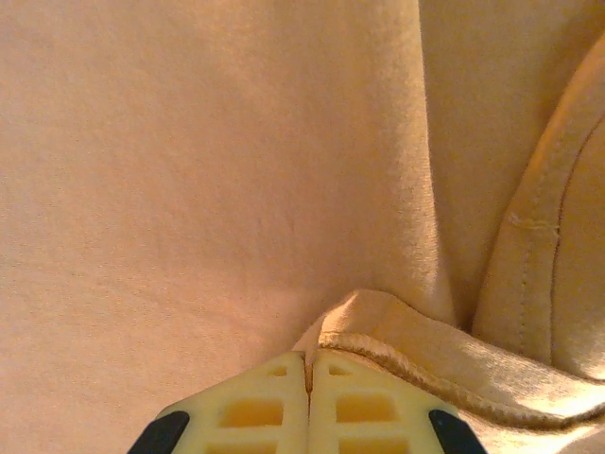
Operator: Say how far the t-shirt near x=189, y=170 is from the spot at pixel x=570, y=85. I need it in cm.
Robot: 10.6 cm
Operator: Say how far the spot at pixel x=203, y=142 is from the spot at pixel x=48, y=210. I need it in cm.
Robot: 6.1 cm
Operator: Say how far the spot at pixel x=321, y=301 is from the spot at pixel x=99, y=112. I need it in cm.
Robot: 9.1 cm
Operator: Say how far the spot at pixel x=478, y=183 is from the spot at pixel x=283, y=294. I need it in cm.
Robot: 6.6 cm
